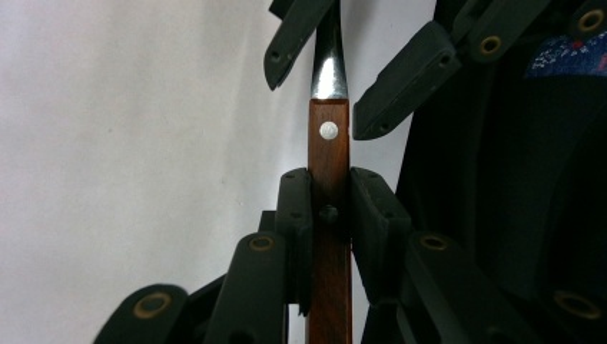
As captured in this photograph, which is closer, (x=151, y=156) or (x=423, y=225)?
(x=151, y=156)

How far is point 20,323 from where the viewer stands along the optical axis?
14.2cm

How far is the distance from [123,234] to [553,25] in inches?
7.01

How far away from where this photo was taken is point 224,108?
15.1cm

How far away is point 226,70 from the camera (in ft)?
0.49

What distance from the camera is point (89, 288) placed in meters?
0.14

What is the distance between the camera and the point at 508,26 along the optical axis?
0.08 metres

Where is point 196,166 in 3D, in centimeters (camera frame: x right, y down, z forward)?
(-5.1, -0.3, 15.0)

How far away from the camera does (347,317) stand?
0.09 m

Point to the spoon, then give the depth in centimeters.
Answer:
(329, 178), 8.9 centimeters

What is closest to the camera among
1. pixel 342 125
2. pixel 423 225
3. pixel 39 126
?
pixel 342 125

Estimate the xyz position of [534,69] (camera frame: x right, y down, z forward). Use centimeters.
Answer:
(15.5, -6.9, 20.6)

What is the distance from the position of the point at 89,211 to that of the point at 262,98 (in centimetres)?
9.7

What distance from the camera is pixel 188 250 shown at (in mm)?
151

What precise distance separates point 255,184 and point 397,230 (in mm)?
98

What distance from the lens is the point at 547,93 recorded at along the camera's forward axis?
0.20 m

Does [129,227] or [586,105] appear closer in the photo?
[129,227]

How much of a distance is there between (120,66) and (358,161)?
4.84 inches
